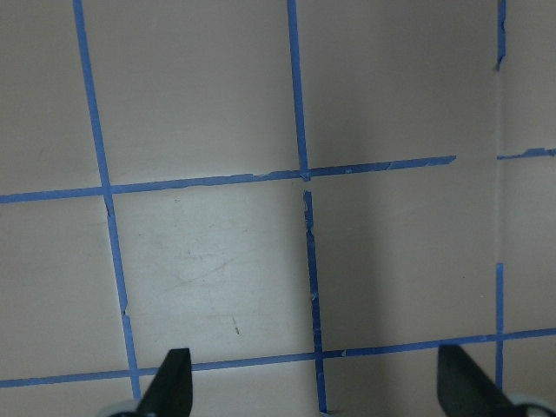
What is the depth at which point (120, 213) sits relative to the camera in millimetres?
493

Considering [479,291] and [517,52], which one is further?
[479,291]

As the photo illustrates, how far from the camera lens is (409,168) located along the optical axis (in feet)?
1.627

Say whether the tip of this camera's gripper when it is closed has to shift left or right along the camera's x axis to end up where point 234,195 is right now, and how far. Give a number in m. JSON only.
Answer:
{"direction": "left", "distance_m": 0.069}

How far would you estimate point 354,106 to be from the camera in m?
0.482

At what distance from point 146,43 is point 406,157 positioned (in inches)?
13.20

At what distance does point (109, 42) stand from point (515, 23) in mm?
475

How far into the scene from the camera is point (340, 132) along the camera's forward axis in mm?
487

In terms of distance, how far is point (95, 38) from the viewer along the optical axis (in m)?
0.461

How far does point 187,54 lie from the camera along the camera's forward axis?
467 mm

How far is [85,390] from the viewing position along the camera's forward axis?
527mm

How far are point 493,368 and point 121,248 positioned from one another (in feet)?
1.685

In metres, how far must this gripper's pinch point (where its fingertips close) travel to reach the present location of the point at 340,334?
0.387

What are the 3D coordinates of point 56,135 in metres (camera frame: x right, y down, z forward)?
(-0.266, -0.089, 0.476)

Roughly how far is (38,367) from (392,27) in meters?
0.612

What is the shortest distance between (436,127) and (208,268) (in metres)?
0.331

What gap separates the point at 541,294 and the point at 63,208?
0.618 meters

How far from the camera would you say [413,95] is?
0.483 m

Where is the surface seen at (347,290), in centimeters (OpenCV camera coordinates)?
(8.6, 10.3, 51.8)

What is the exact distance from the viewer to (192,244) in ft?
1.647

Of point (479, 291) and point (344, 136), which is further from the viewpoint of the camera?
point (479, 291)

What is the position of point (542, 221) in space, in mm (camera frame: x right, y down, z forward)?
(333, 14, 511)

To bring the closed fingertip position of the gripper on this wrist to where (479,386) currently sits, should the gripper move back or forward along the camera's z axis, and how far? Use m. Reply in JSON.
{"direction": "back", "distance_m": 0.045}

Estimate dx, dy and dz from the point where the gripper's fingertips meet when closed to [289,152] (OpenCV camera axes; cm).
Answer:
(-0.1, -12.8, 32.8)
